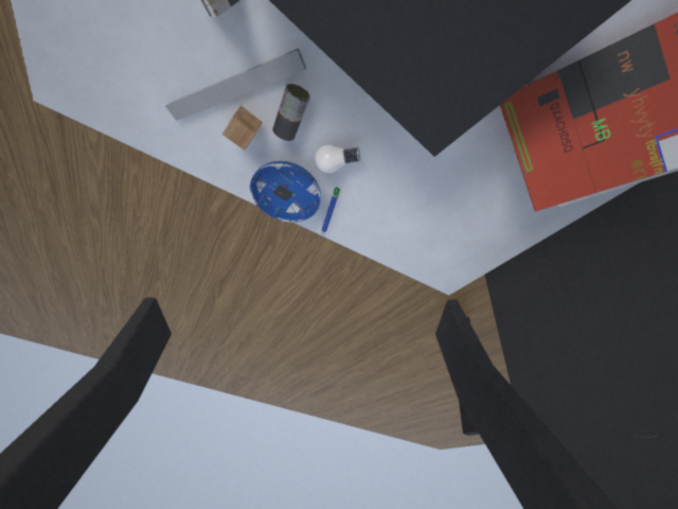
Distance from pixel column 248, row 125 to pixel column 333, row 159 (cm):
10
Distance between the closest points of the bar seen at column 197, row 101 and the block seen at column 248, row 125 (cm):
1
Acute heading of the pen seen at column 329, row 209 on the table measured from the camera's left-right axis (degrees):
75
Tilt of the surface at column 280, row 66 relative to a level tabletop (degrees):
0
